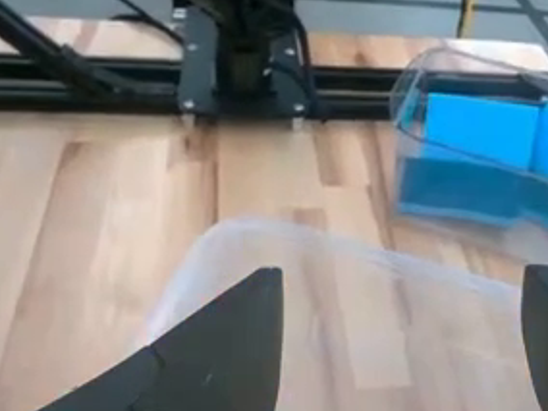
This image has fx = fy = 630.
Which is further off, the spot at pixel [27, 406] or the spot at pixel [51, 157]? Format: JSON

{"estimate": "spot at pixel [51, 157]"}

Which is nearer to us in this shot, the spot at pixel [521, 253] or the spot at pixel [166, 31]? Format: JSON

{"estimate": "spot at pixel [521, 253]"}

0.23m: is the spot at pixel [508, 149] farther than that from the camera? Format: JSON

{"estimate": true}

Does the spot at pixel [43, 141] lie farther from the camera than the spot at pixel [20, 319]? Format: JSON

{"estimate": true}

Could you tell me how far apart the spot at pixel [166, 31] and the spot at pixel [508, 149] really are in meters? Round it. Format: JSON

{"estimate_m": 0.41}

